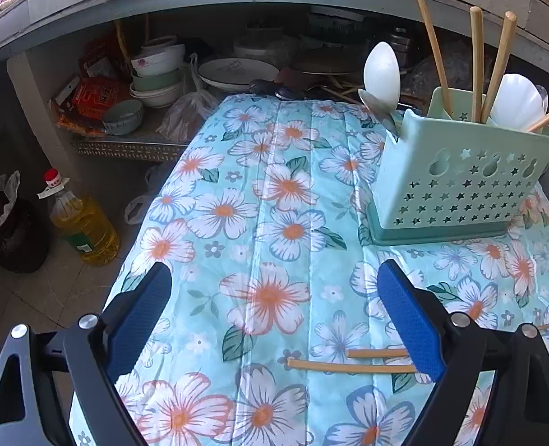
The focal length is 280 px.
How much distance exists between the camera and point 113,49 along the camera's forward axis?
2.083ft

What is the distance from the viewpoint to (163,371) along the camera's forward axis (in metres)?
0.175

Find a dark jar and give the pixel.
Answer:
(14, 235)

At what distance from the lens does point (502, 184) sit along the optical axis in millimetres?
194

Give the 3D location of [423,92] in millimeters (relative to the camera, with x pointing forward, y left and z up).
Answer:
(471, -315, 265)

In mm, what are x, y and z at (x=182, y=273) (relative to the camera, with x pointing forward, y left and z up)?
(224, 77, -44)

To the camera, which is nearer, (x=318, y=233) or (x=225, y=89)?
(x=318, y=233)

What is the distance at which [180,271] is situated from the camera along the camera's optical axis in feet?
0.737

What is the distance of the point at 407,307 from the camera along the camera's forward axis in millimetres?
86

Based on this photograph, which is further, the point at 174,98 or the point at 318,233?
the point at 174,98

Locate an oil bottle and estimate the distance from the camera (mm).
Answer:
(81, 219), 637 mm

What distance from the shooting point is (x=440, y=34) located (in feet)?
1.431

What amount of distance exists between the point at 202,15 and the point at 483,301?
1023 mm

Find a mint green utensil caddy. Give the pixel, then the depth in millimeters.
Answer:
(461, 179), 192 millimeters

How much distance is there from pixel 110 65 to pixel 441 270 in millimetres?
949

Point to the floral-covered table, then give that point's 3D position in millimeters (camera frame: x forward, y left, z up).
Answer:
(255,219), at (266, 18, 3)

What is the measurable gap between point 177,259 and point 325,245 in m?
0.133

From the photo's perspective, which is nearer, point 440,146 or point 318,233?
point 440,146

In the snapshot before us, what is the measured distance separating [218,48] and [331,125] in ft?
2.262

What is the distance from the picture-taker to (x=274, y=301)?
217 millimetres

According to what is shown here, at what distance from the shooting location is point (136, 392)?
16.3 cm
